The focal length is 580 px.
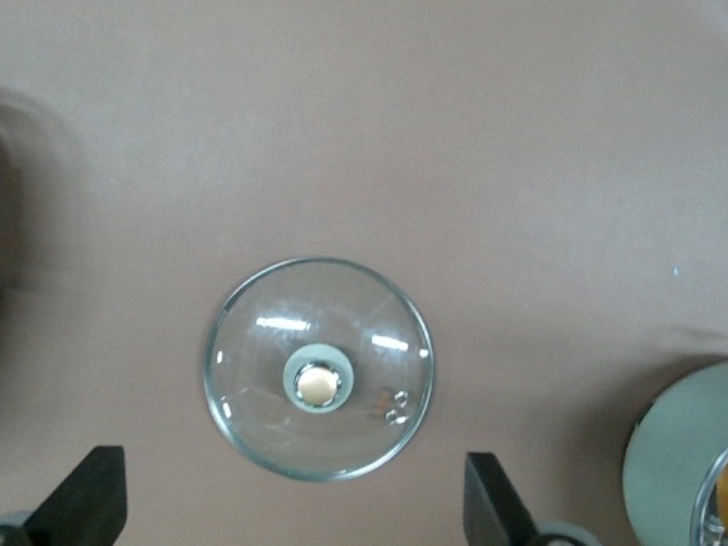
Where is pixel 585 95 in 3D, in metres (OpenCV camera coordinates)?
(0.228, -0.183, 0.602)

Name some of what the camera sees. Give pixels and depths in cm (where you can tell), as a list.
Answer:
- lid [319,369]: 55.1 cm
- pot [722,476]

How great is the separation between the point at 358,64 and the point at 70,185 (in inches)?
12.75

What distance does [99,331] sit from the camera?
0.597m

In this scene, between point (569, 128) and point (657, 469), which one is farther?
point (569, 128)

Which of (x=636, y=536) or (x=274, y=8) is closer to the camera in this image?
(x=274, y=8)

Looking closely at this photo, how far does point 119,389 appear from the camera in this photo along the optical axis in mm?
602

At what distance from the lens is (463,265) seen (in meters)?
0.610

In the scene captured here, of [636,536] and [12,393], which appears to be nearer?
[12,393]

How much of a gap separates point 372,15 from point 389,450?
1.486 ft

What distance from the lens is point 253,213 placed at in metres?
0.595

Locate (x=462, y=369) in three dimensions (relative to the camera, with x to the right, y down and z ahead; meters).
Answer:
(0.103, 0.102, 0.618)

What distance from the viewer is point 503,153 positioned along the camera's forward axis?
602 millimetres

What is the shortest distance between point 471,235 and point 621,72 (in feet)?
0.747

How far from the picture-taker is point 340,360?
1.886 ft

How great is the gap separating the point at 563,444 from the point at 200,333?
0.404 m

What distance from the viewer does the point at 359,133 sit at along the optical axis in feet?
1.948

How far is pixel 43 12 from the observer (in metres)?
0.568
